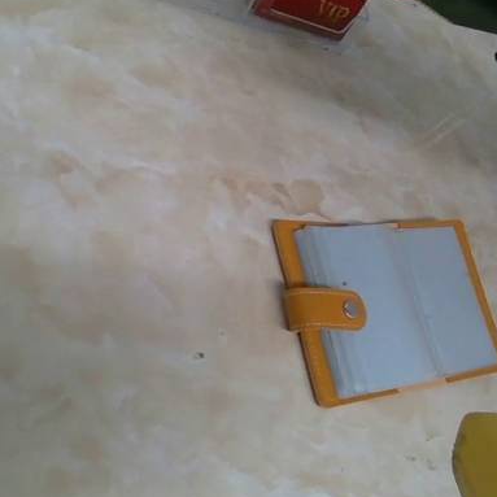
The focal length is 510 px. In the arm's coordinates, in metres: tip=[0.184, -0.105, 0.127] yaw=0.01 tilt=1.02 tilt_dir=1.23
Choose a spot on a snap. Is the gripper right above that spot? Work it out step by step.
Snap: at (351, 310)
Spot straight below the gripper: (42, 468)
Offset right in the picture ≈ 0.139 m
Offset up in the picture ≈ 0.080 m
Picture right, in the arm's axes = (cos(yaw), sin(yaw)) = (cos(0.01), sin(0.01)) = (1.000, 0.010)
Picture up, in the arm's axes = (-sin(yaw), cos(yaw)) = (-0.010, 1.000)
Move = offset right · picture right + offset up · picture up = 0.139 · (1.000, 0.010) + 0.080 · (-0.010, 1.000) = (0.138, 0.081) m
Goal = tip + move = (0.184, -0.105) + (0.138, 0.081) = (0.322, -0.024) m
Distance to move = √(0.138² + 0.081²) = 0.160 m
Lined up (within 0.02 m)? 0.160 ≥ 0.02, so no
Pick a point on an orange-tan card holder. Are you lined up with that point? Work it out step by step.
Orange-tan card holder: at (396, 309)
Spot straight below the gripper: (42, 468)
Offset right in the picture ≈ 0.187 m
Offset up in the picture ≈ 0.092 m
Picture right, in the arm's axes = (cos(yaw), sin(yaw)) = (cos(0.01), sin(0.01)) = (1.000, 0.010)
Picture up, in the arm's axes = (-sin(yaw), cos(yaw)) = (-0.010, 1.000)
Move = offset right · picture right + offset up · picture up = 0.187 · (1.000, 0.010) + 0.092 · (-0.010, 1.000) = (0.186, 0.094) m
Goal = tip + move = (0.184, -0.105) + (0.186, 0.094) = (0.370, -0.011) m
Distance to move = √(0.186² + 0.094²) = 0.208 m
Lined up (within 0.02 m)? 0.208 ≥ 0.02, so no
